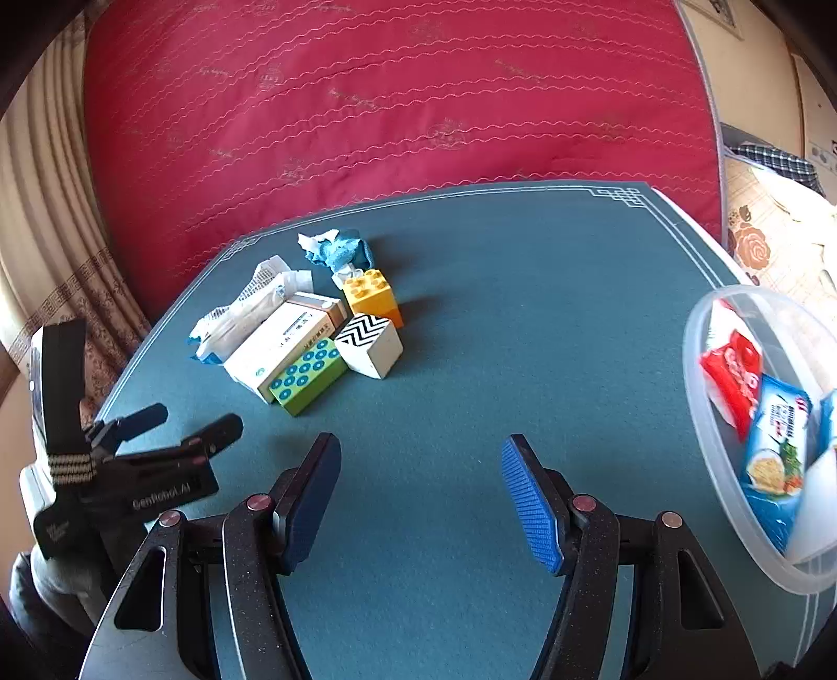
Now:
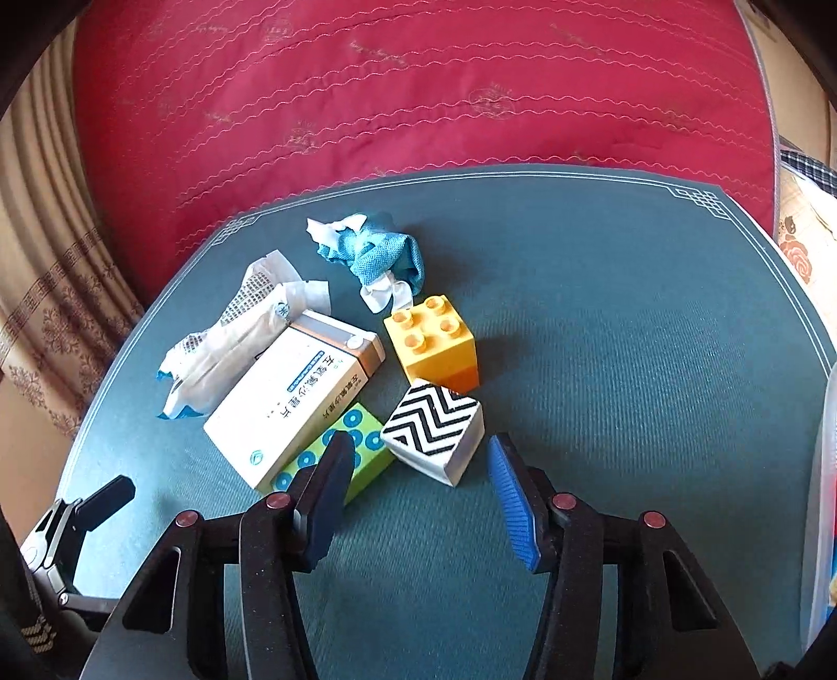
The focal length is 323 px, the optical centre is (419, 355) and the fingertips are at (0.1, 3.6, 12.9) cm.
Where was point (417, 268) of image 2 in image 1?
[368, 261]
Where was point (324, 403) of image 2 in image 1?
[305, 338]
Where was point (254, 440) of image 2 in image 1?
[259, 363]
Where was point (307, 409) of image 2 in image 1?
[294, 341]
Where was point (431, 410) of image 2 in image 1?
[363, 326]
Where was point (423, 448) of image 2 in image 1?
[356, 343]
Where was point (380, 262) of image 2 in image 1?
[343, 257]
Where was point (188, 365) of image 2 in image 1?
[215, 325]
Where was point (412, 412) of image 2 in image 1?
[353, 328]
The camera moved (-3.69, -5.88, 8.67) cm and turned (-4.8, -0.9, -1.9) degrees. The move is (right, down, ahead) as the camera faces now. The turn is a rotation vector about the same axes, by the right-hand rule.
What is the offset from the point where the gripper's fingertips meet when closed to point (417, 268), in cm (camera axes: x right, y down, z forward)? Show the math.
Same point in image 1: (368, 261)
Lens distortion: small
With the camera's turn undone = (368, 261) rotated by (4.8, 0.9, 1.9) degrees = (375, 229)
Parallax in x = 375 − 417 = -42 px
Pixels from centre = 375 − 419 = -44 px
Depth = (focal length × move right − pixels from centre × move ahead) ÷ parallax = (323 × (-3.69) − (-44) × 8.67) ÷ (-42) = (-1191.87 − (-381.48)) ÷ (-42) = -810.39 ÷ (-42) = 19.3 cm
Right of the camera = (x − centre x) × depth ÷ focal length = (417 − 419) × 19.3 ÷ 323 = -0.1 cm
Down from the camera = (y − centre y) × depth ÷ focal length = (268 − 355) × 19.3 ÷ 323 = -5.2 cm
From the fingertips = (right, down, depth) − fingertips = (-0.1, -5.2, 19.3) − (0.1, 3.6, 12.9) = (-0.2, -8.8, 6.4) cm
Between the fingers? no
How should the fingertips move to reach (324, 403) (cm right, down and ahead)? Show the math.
Same point in image 1: (305, 338)
Lens distortion: small
With the camera's turn undone = (305, 338) rotated by (4.8, 0.9, 1.9) degrees = (311, 307)
Parallax in y = 307 − 403 = -96 px
Pixels from centre = 307 − 355 = -48 px
Depth = (focal length × move down − pixels from centre × move ahead) ÷ parallax = (323 × (-5.88) − (-48) × 8.67) ÷ (-96) = (-1899.24 − (-416.16)) ÷ (-96) = -1483.08 ÷ (-96) = 15.4 cm
Right of the camera ≈ -4.7 cm
Down from the camera ≈ 2.4 cm
From the fingertips = (right, down, depth) − fingertips = (-4.7, 2.4, 15.4) − (0.1, 3.6, 12.9) = (-4.8, -1.2, 2.5) cm
Between the fingers? no
